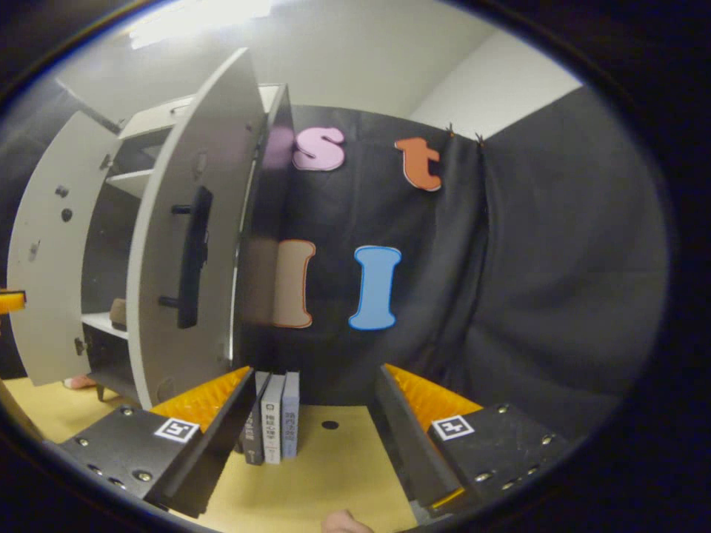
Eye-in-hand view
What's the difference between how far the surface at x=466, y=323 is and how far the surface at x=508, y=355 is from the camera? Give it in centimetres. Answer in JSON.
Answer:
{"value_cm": 19.8}
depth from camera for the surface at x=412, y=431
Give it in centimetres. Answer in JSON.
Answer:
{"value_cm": 7.4}
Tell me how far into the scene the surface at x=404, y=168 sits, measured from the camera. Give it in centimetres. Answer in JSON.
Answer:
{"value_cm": 82.4}
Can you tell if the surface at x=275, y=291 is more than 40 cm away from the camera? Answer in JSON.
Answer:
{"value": true}
